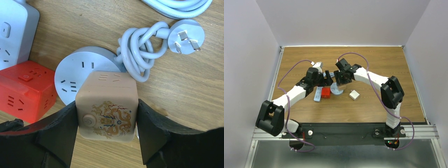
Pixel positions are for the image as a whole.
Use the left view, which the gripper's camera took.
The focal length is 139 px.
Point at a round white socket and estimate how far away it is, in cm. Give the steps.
Position in the image: (75, 72)
Endpoints: (55, 86), (113, 54)
Apparent size = √((113 − 55)² + (86 − 54)²) = 66 px
Real size ≈ 9.3 cm
Depth = focal length × real size ÷ apparent size = 139 × 9.3 ÷ 66 = 19.6 cm
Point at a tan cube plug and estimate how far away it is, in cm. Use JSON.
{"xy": [106, 105], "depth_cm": 11.9}
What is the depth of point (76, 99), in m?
0.12
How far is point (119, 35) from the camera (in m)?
0.18
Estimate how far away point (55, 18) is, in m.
0.19
